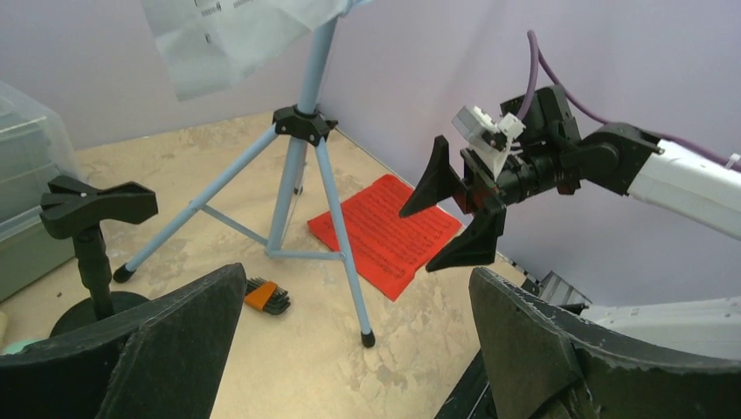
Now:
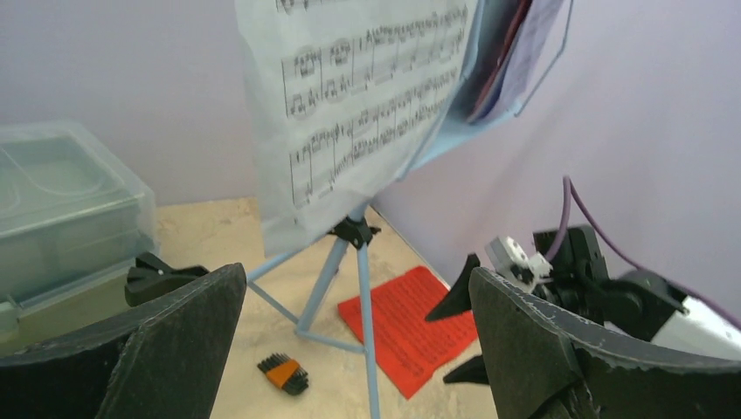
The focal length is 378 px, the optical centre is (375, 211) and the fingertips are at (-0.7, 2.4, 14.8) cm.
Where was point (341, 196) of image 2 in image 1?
[269, 17]
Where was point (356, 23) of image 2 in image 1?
out of view
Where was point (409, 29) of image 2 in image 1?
out of view
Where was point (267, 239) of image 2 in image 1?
[173, 73]
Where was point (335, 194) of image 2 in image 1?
[259, 9]
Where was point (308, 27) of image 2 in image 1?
out of view
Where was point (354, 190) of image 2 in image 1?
[285, 12]
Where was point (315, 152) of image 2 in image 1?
out of view
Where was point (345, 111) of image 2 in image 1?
out of view
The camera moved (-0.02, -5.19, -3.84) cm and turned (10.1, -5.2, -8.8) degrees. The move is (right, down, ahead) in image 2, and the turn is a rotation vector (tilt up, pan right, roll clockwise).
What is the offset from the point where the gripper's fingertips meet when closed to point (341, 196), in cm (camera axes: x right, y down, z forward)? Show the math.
Match in image 1: (269, 17)
Lens distortion: small
With the camera's turn undone = (269, 17) rotated by (-10.1, 5.2, 8.8) degrees = (334, 87)
Parallax in y = 87 - 196 = -109 px
Pixels from centre = 87 - 211 = -124 px
Depth = (focal length * move down - pixels from centre * move ahead) / parallax = (378 * (-5.19) - (-124) * (-3.84)) / (-109) = (-1961.82 - 476.16) / (-109) = -2437.98 / (-109) = 22.4 cm
Right of the camera = (x - centre x) * depth / focal length = (341 - 375) * 22.4 / 378 = -2.0 cm
Down from the camera = (y - centre y) * depth / focal length = (196 - 211) * 22.4 / 378 = -0.9 cm
From the fingertips = (right, down, depth) - fingertips = (-2.0, -0.9, 22.4) - (-0.7, 2.4, 14.8) = (-1.3, -3.3, 7.6) cm
Between the fingers? no
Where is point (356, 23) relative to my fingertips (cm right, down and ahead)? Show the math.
Match in image 1: out of view, so can't triangulate
Depth ~ 16.7 cm
Right of the camera = (x - centre x) * depth / focal length = (356 - 375) * 16.7 / 378 = -0.8 cm
Down from the camera = (y - centre y) * depth / focal length = (23 - 211) * 16.7 / 378 = -8.3 cm
From the fingertips = (right, down, depth) - fingertips = (-0.8, -8.3, 16.7) - (-0.7, 2.4, 14.8) = (-0.1, -10.7, 1.9) cm
Between the fingers? no
